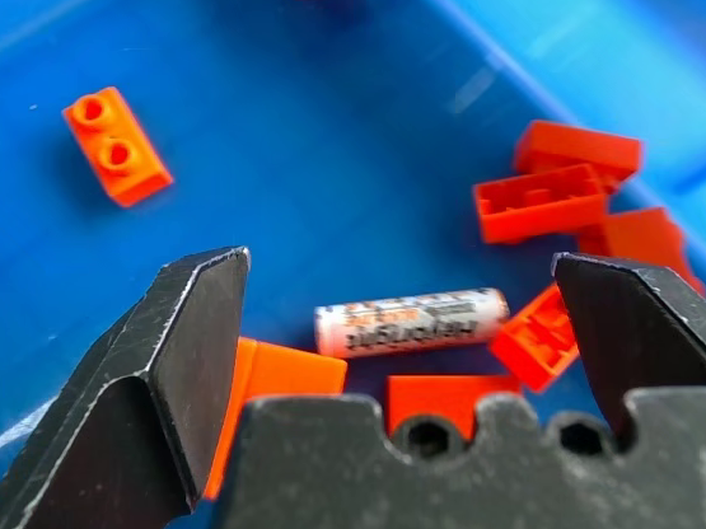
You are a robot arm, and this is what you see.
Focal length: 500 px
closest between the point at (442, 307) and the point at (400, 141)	the point at (442, 307)
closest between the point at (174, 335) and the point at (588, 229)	the point at (174, 335)
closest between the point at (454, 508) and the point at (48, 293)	the point at (454, 508)
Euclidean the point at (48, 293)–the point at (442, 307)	116 mm
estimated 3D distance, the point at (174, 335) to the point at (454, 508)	43 mm
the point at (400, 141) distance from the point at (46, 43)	127 mm
